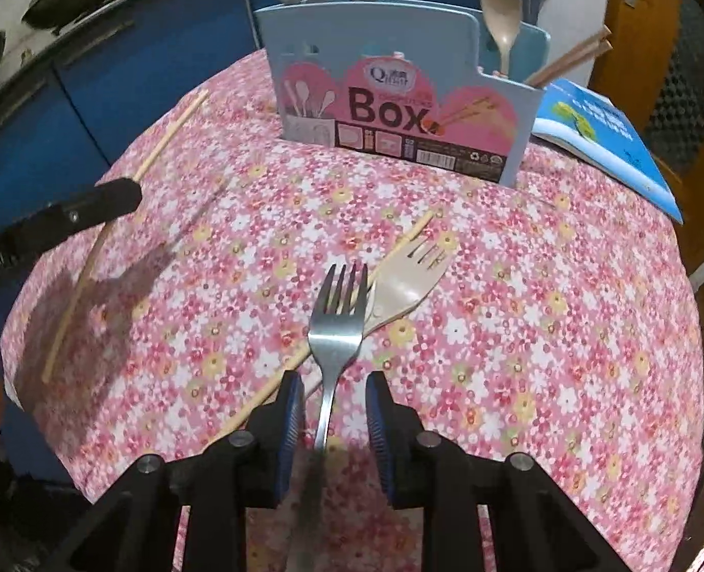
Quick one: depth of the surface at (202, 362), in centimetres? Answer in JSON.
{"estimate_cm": 13.8}

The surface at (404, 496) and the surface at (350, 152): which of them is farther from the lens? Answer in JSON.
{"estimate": "surface at (350, 152)"}

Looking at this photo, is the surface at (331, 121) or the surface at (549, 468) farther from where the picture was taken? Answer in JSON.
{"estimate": "surface at (331, 121)"}

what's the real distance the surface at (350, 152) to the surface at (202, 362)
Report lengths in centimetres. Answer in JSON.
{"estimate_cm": 17.0}

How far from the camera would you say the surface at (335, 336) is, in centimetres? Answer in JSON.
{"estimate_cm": 13.6}

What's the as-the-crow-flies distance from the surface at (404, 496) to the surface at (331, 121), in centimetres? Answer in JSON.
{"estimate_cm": 22.2}

